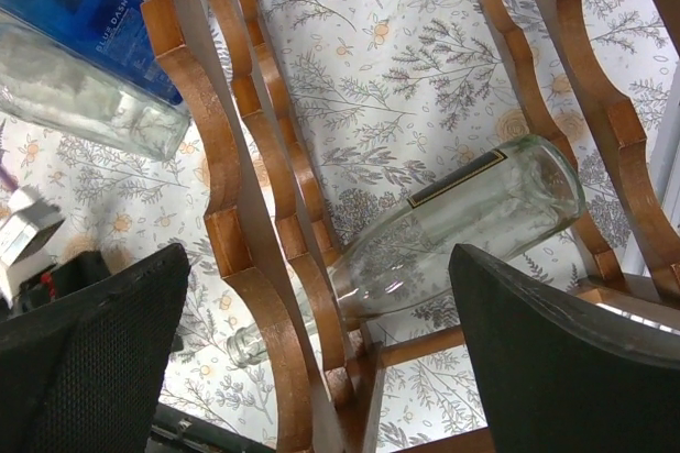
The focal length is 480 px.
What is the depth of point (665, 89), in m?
0.411
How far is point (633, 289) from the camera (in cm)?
32.3
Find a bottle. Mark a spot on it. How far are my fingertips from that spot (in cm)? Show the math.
Where the fingertips would meet: at (321, 253), depth ≈ 14.9 cm
Bottle: at (39, 84), depth ≈ 31.5 cm
Forward = object depth - fingertip depth = 31.5 - 14.9 = 16.6 cm
Right of the fingertips ≈ -18.9 cm
Down from the fingertips ≈ -9.2 cm
Distance = √(forward² + right² + down²) = √(16.6² + (-18.9)² + (-9.2)²) = 26.8 cm
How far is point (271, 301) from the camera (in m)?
0.199
